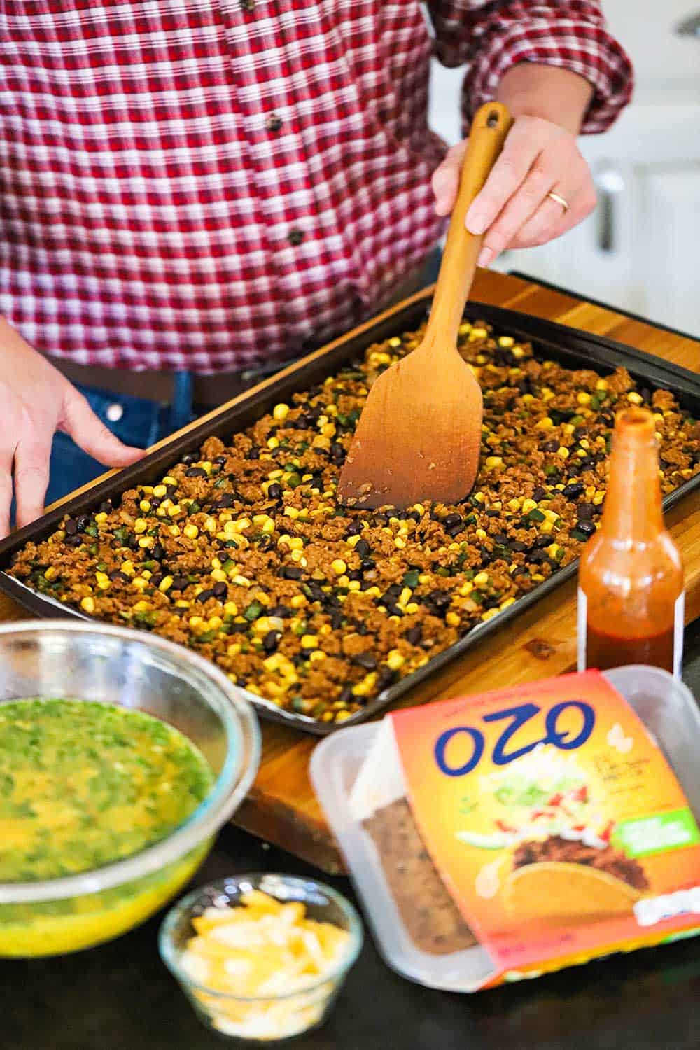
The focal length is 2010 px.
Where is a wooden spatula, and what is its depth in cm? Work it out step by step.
Location: (432, 376)
Endpoints: (397, 505), (498, 105)
Size in pixels = √((498 - 397)² + (505 - 105)²) = 413 px
Real size ≈ 26.9 cm
Depth = focal length × real size / size in pixels = 2010 × 26.9 / 413 = 130.9 cm
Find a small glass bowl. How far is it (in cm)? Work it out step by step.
Location: (268, 1007)
Endpoints: (167, 965), (358, 953)
Size in pixels = √((358 - 167)² + (965 - 953)²) = 191 px
Real size ≈ 9.3 cm
Depth = focal length × real size / size in pixels = 2010 × 9.3 / 191 = 97.9 cm
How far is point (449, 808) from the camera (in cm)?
100.6
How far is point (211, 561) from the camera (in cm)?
123.8
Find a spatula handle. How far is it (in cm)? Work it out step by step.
Location: (458, 232)
Endpoints: (439, 344), (493, 102)
Size in pixels = √((493 - 439)² + (344 - 102)²) = 248 px
Real size ≈ 16.2 cm
Depth = focal length × real size / size in pixels = 2010 × 16.2 / 248 = 131.3 cm
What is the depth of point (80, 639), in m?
1.099
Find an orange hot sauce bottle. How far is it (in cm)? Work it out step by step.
Location: (631, 563)
Endpoints: (628, 661), (635, 407)
Size in pixels = √((635 - 628)² + (661 - 407)²) = 254 px
Real size ≈ 13.4 cm
Depth = focal length × real size / size in pixels = 2010 × 13.4 / 254 = 106.0 cm
